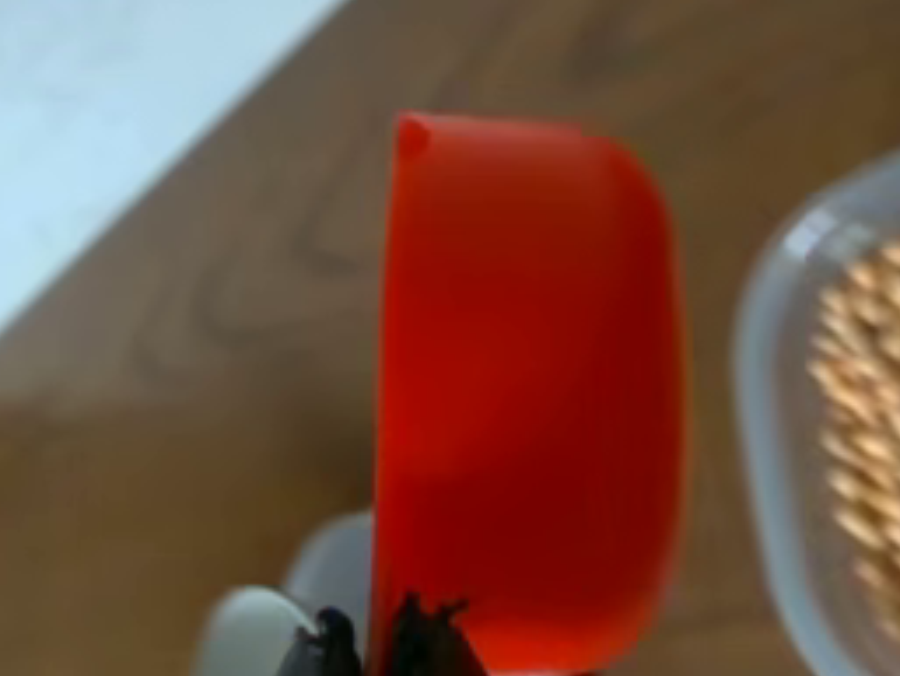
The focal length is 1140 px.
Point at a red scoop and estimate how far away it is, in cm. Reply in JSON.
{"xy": [534, 338], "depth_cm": 10.7}
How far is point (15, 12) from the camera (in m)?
0.527
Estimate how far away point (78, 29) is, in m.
0.546
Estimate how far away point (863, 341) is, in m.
0.239
